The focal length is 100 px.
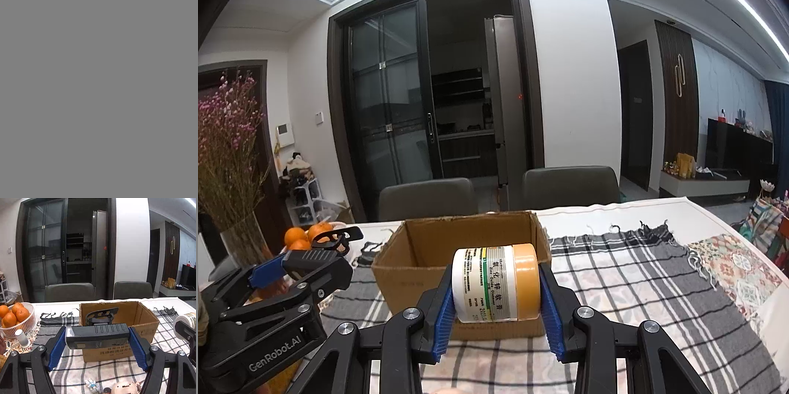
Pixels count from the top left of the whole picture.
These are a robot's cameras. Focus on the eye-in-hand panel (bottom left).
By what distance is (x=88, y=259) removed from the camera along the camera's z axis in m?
3.46

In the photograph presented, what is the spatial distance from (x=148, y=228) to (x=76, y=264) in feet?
8.09

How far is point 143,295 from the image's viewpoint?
2.675ft

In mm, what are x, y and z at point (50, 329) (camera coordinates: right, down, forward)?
(-222, 157, 424)

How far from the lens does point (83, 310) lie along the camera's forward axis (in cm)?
36.2

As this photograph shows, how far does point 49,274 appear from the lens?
1483 mm

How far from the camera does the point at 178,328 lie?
0.373 ft

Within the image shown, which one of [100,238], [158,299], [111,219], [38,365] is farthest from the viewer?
[100,238]

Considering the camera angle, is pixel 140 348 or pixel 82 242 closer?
pixel 140 348

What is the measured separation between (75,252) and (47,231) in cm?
223.9

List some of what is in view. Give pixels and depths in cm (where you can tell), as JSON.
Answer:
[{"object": "round beige toy", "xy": [123, 391]}, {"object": "bench", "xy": [173, 348], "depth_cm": 30.6}, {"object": "cardboard box", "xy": [147, 321]}]

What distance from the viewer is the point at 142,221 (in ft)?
3.94

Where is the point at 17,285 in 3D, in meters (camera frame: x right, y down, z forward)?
(-1.361, -0.202, 1.327)

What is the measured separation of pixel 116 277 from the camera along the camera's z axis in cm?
153.9

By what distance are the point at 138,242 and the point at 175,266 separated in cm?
197.4

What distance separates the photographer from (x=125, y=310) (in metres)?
0.39

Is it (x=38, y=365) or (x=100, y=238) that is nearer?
(x=38, y=365)

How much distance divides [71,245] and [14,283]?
2.48 metres
